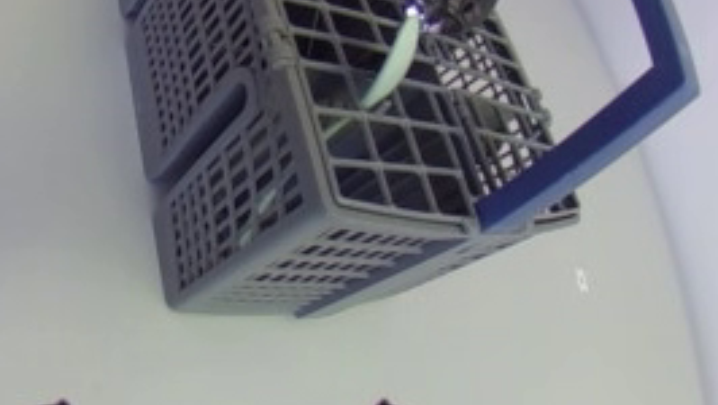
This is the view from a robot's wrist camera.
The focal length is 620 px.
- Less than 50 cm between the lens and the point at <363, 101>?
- yes
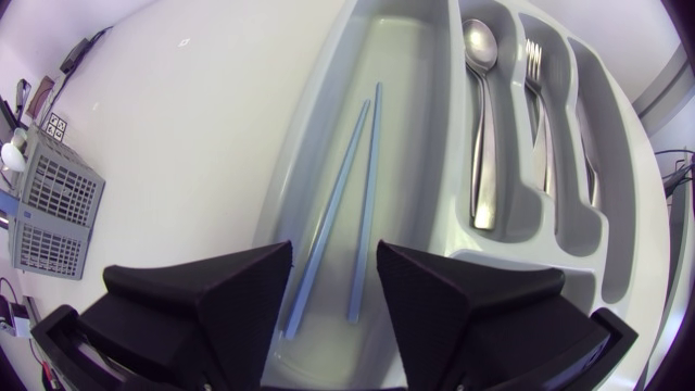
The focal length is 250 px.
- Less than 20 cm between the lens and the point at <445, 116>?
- yes
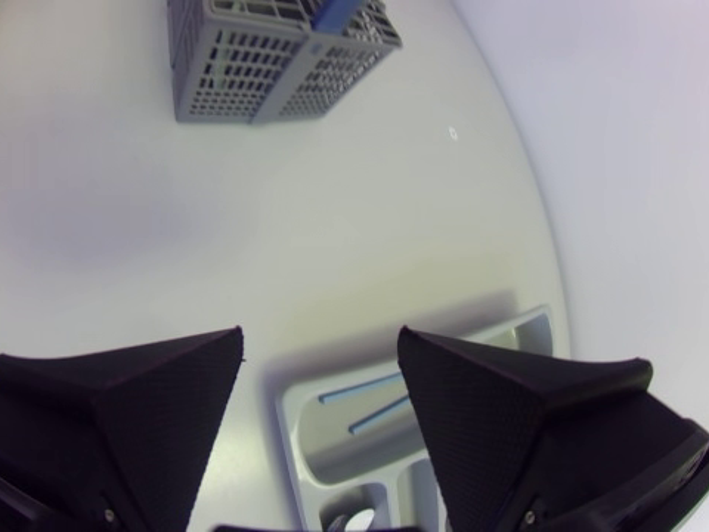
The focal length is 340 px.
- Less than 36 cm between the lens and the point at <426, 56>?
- no
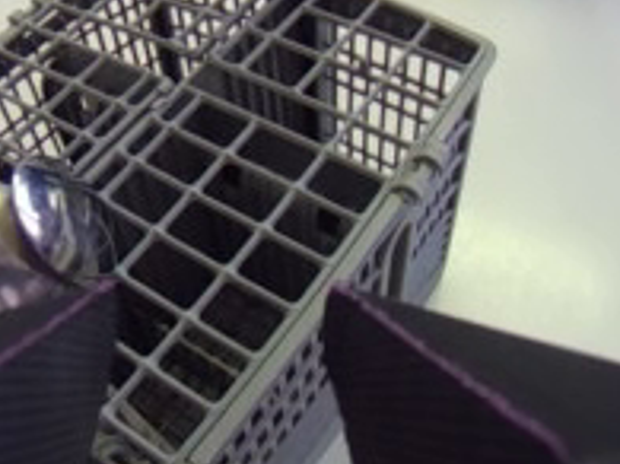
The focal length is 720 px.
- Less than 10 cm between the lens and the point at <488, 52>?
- no
